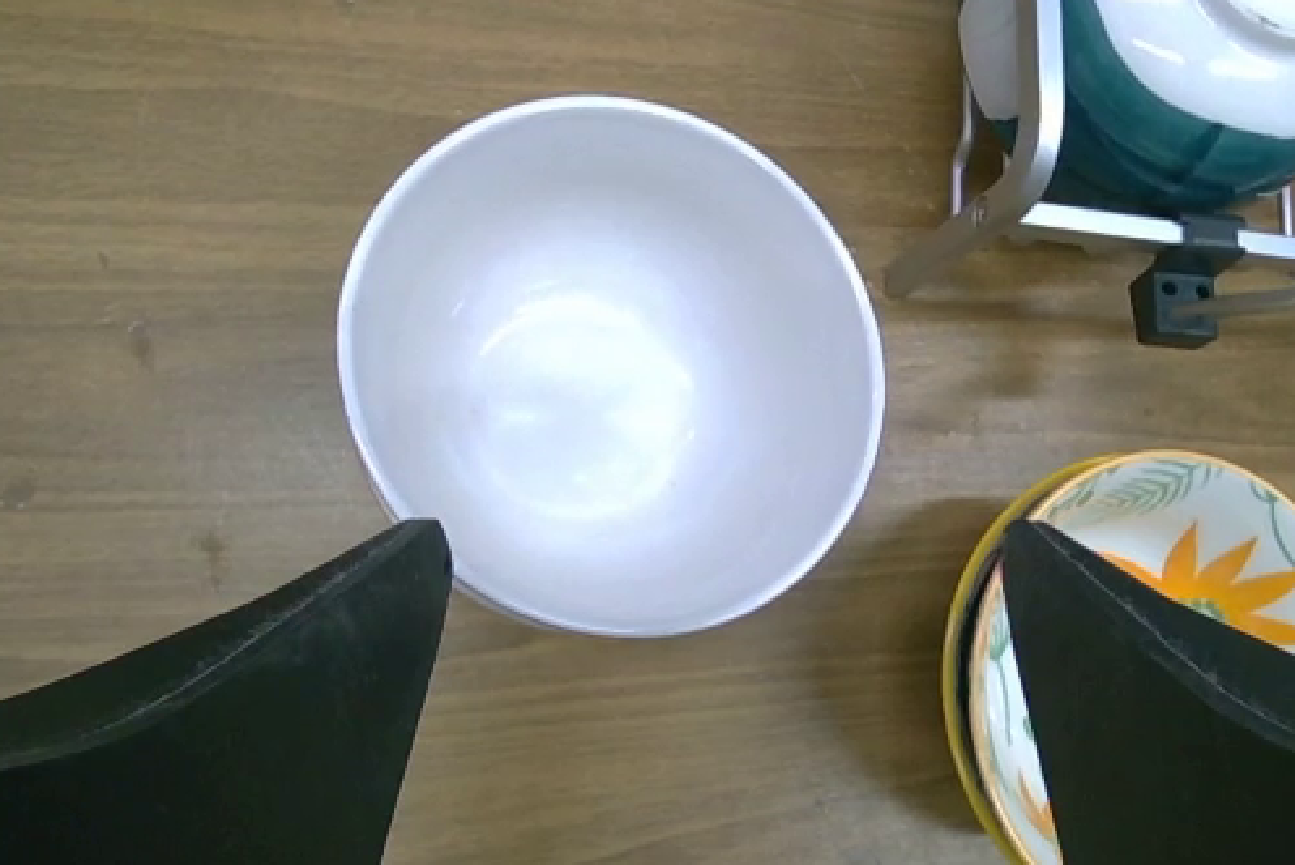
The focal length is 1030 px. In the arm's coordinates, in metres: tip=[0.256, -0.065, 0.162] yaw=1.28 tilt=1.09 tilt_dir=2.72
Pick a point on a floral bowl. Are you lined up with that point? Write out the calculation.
Floral bowl: at (1173, 563)
Spot straight below the gripper: (650, 574)
Offset right in the image ≈ 0.158 m
Offset up in the image ≈ 0.007 m
Image right, in the arm's axes = (cos(yaw), sin(yaw)) = (cos(1.28), sin(1.28)) = (0.287, 0.958)
Image up, in the arm's axes = (-sin(yaw), cos(yaw)) = (-0.958, 0.287)
Move = offset right · image right + offset up · image up = 0.158 · (0.287, 0.958) + 0.007 · (-0.958, 0.287) = (0.039, 0.153) m
Goal = tip + move = (0.256, -0.065) + (0.039, 0.153) = (0.295, 0.088) m
Length of the move = √(0.039² + 0.153²) = 0.158 m
Lined up (within 0.02 m)? 0.158 ≥ 0.02, so no
